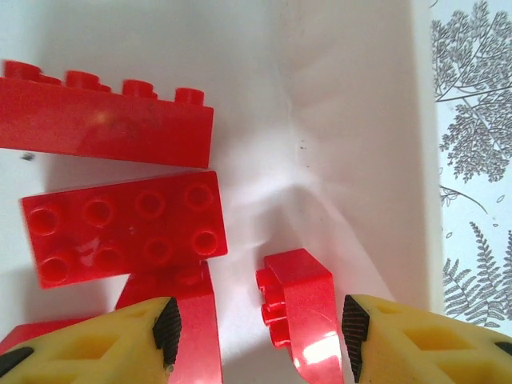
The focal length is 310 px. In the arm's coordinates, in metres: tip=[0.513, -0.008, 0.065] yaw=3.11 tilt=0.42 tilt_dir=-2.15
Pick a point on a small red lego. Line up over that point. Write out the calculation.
Small red lego: pixel (298, 308)
Spot straight below the gripper: (237, 264)
Gap right in the picture ≈ 0.017 m
Gap up in the picture ≈ -0.007 m
Picture right, in the arm's axes = (cos(yaw), sin(yaw)) = (cos(3.11), sin(3.11)) = (-1.000, 0.032)
Picture up, in the arm's axes = (-sin(yaw), cos(yaw)) = (-0.032, -1.000)
Move = gap right × picture right + gap up × picture up = 0.017 × (-1.000, 0.032) + (-0.007) × (-0.032, -1.000) = (-0.017, 0.008) m
New position = tip + move = (0.513, -0.008) + (-0.017, 0.008) = (0.496, 0.000) m
Distance to move = √((-0.017)² + 0.008²) = 0.019 m
Already lined up (within 0.02 m)? 0.019 < 0.02, so yes
